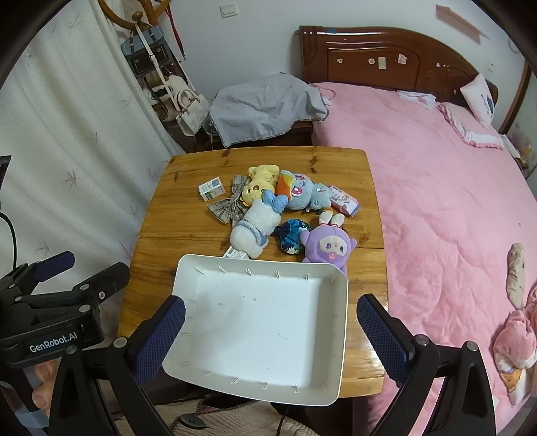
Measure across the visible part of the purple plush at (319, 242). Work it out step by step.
True size ≈ 10.5 cm
Opposite edges: (299, 236), (350, 252)
Size in pixels = √((350 − 299)² + (252 − 236)²) = 53 px
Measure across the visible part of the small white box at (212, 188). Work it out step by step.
True size ≈ 5.8 cm
Opposite edges: (200, 194), (222, 184)
Size in pixels = √((222 − 200)² + (194 − 184)²) = 24 px
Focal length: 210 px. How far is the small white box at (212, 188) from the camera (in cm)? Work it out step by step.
Depth = focal length × true size / size in pixels = 210 × 5.8 / 24 = 50.8 cm
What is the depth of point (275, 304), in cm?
38.7
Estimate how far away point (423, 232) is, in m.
0.533
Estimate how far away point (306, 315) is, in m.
0.377
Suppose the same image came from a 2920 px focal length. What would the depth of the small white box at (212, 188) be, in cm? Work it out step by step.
Depth = focal length × true size / size in pixels = 2920 × 5.8 / 24 = 705.7 cm
